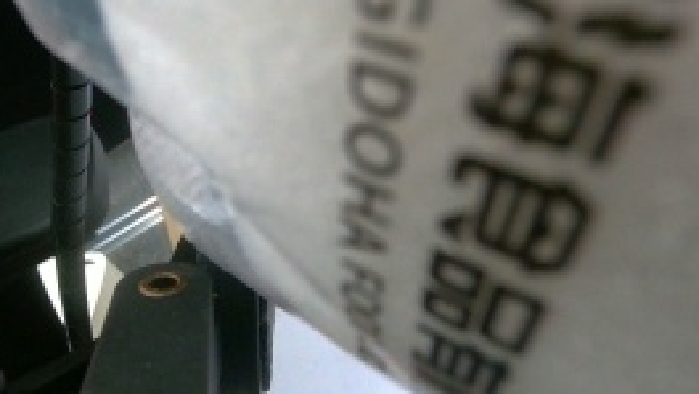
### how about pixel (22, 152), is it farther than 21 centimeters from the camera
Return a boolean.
true

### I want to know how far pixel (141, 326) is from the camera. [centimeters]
7.6 centimeters

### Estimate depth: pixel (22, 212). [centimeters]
23.7 centimeters

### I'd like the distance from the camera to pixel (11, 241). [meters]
0.231 meters

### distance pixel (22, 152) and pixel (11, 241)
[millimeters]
55 millimeters

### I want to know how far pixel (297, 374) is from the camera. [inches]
9.0 inches

